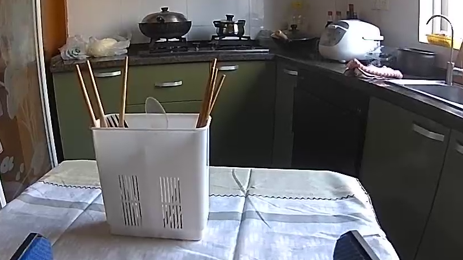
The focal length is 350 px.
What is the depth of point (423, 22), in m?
1.35
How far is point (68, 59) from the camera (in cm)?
193.8
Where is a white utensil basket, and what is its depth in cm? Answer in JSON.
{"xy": [152, 164], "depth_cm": 40.9}
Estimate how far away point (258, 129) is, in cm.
205.2
